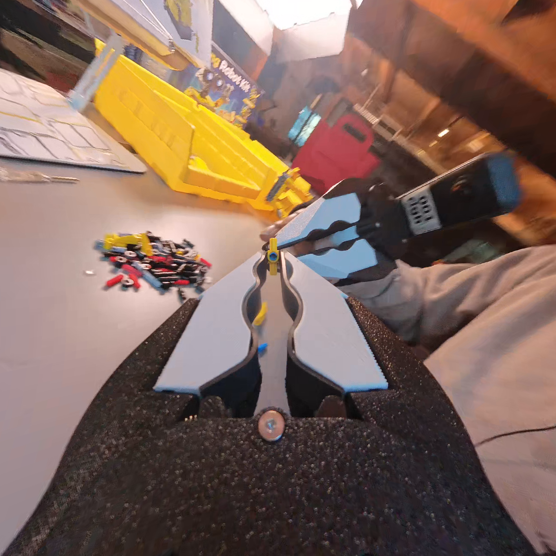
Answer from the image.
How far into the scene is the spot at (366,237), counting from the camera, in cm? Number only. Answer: 21.1
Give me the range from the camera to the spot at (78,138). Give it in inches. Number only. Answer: 11.9
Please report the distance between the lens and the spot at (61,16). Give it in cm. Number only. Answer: 111.4
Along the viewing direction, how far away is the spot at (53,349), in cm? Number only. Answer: 13.7
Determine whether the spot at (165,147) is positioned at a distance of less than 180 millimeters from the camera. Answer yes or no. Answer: No
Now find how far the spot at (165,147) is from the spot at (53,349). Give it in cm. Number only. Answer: 33.5
